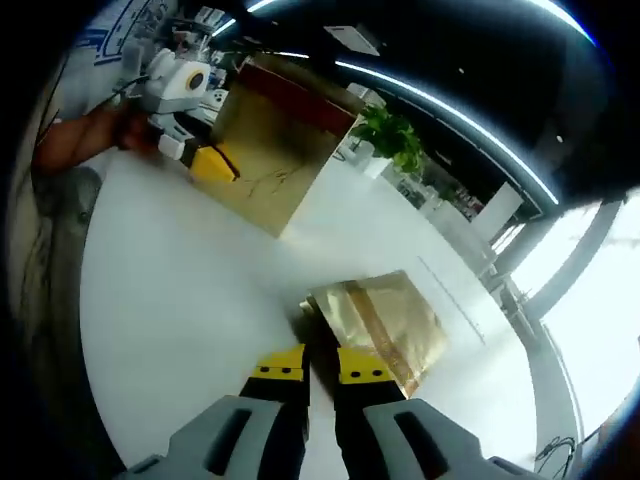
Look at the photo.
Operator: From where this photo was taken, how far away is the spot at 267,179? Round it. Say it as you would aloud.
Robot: twenty centimetres
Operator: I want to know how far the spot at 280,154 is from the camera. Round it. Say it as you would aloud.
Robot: eighteen centimetres
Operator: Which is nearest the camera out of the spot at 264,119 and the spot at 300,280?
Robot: the spot at 264,119
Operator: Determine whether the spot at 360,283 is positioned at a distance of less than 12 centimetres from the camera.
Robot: nope
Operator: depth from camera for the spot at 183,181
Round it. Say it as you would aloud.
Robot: twenty centimetres
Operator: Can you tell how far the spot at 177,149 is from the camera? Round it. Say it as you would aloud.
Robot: sixteen centimetres
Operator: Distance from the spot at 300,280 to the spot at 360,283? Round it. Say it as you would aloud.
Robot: six centimetres
